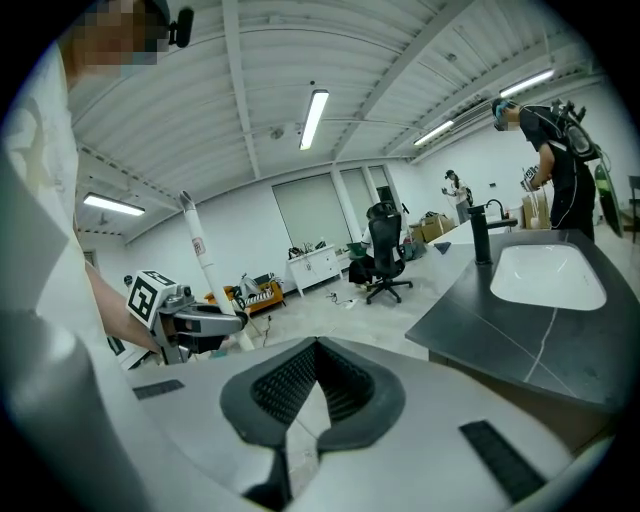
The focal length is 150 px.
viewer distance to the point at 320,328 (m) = 1.70
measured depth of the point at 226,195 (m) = 2.92
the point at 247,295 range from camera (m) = 2.55
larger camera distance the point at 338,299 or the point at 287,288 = point at 287,288
